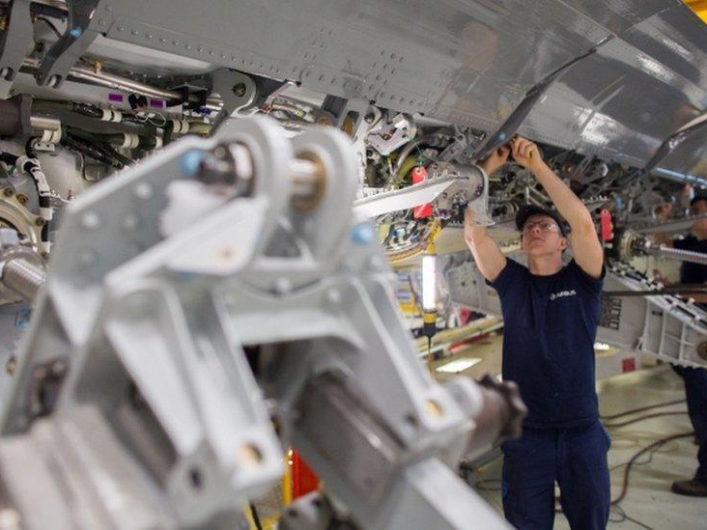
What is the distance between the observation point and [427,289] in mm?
3647

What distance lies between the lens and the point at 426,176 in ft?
10.9

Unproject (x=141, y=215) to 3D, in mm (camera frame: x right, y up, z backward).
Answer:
(-333, 77, -945)

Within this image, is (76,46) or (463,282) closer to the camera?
(76,46)

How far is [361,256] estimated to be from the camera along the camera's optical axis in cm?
107

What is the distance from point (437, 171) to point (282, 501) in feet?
7.16

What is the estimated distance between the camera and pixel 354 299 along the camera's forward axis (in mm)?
1058

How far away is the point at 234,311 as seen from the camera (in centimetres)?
93

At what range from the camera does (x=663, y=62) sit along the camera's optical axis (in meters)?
3.87

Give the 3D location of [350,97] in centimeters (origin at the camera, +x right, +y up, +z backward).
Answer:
(-1, 69, -249)

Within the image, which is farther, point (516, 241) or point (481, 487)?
point (516, 241)

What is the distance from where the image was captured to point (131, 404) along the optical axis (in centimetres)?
88

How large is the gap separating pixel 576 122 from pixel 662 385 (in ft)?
17.8

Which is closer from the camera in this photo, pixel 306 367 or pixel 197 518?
pixel 197 518

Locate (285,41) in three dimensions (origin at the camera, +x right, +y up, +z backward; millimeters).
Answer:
(-236, 776, -2098)

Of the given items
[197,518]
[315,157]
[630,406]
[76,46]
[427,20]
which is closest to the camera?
[197,518]

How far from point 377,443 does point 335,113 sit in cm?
191

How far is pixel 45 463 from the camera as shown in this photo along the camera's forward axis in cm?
81

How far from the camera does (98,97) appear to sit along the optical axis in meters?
2.25

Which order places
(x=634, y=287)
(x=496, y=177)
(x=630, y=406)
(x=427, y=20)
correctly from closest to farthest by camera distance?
(x=427, y=20)
(x=496, y=177)
(x=634, y=287)
(x=630, y=406)

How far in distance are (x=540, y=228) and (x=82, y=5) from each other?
2.21m

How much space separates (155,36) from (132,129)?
667 mm

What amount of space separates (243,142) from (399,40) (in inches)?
64.9
